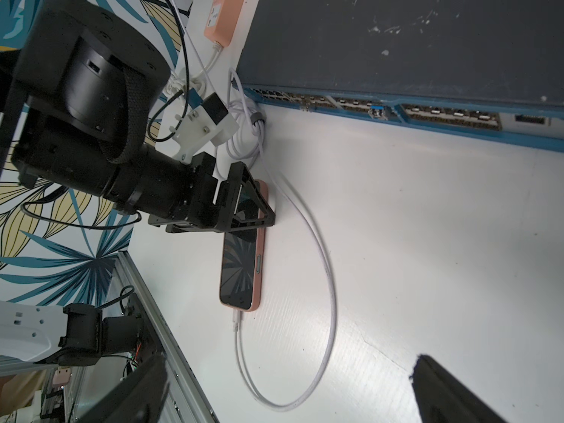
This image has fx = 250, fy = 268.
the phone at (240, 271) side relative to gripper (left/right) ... left
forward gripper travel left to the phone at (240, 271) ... 0.20 m
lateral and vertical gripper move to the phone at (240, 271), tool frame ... 0.06 m to the left; 0.10 m down
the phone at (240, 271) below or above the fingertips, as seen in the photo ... above
